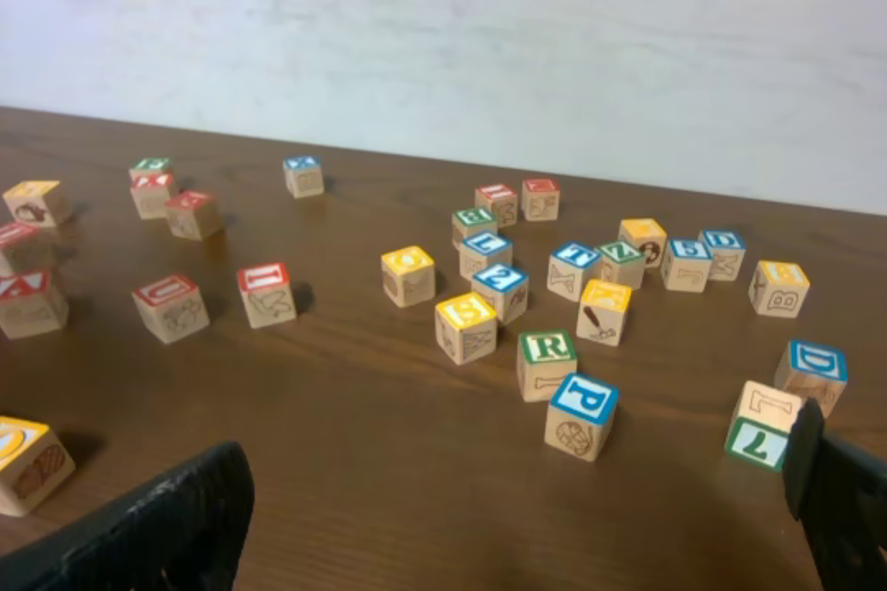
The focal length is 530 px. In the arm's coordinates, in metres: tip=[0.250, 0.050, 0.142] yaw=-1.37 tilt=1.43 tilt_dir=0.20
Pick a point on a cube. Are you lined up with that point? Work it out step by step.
Cube: pixel (32, 458)
Spot straight below the gripper: below the picture
Error right in the picture ≈ -0.217 m
Error up in the picture ≈ 0.100 m
Picture right, in the arm's axes = (cos(yaw), sin(yaw)) = (cos(-1.37), sin(-1.37)) = (0.199, -0.980)
Picture up, in the arm's axes = (-sin(yaw), cos(yaw)) = (0.980, 0.199)
Move = error right * picture right + error up * picture up = -0.217 * (0.199, -0.980) + 0.100 * (0.980, 0.199) = (0.055, 0.233) m
Target = tip + move = (0.250, 0.050) + (0.055, 0.233) = (0.305, 0.283) m
Distance to move = sqrt(0.055^2 + 0.233^2) = 0.239 m
Lined up (within 0.02 m)? 0.239 >= 0.02, so no
